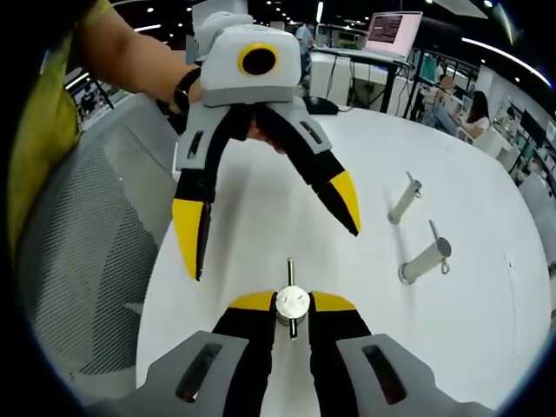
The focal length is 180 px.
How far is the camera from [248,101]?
12.3 cm

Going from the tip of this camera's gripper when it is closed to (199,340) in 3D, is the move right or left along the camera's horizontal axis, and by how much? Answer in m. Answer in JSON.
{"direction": "left", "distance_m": 0.037}

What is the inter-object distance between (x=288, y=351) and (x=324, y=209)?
0.511ft

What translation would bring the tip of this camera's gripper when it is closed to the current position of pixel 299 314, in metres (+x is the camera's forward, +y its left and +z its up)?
(-0.036, -0.003, 0.006)

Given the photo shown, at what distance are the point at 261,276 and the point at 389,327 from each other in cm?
13.4

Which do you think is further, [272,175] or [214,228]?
[272,175]

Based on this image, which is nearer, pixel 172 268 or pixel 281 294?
pixel 281 294

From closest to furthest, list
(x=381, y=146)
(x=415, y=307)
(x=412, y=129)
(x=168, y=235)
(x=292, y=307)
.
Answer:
1. (x=292, y=307)
2. (x=415, y=307)
3. (x=168, y=235)
4. (x=381, y=146)
5. (x=412, y=129)

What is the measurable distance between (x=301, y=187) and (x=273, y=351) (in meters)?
0.189

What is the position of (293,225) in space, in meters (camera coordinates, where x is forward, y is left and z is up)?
(0.200, -0.008, -0.014)

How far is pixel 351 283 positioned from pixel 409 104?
1.852 metres

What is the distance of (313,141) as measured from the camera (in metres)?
0.135

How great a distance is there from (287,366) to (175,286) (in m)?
0.131

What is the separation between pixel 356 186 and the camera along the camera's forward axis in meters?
0.238

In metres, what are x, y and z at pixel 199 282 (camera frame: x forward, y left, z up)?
(0.158, 0.085, -0.069)

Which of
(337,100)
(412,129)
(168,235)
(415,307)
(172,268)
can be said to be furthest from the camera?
(337,100)

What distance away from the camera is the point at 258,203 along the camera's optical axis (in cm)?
21.9

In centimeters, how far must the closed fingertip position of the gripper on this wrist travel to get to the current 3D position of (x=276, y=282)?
3.8

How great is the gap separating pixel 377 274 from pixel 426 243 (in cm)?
8.9

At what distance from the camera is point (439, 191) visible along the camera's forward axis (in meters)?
0.238

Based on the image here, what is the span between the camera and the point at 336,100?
1.635m

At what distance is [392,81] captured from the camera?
21.29 inches

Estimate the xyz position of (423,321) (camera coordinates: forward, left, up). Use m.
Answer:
(0.125, -0.142, -0.112)

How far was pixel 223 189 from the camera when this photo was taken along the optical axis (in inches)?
9.22

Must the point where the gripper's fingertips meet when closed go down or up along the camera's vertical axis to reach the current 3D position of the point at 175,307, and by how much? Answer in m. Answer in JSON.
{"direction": "down", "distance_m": 0.032}

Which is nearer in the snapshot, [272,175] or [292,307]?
[292,307]

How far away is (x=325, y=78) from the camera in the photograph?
1.479 meters
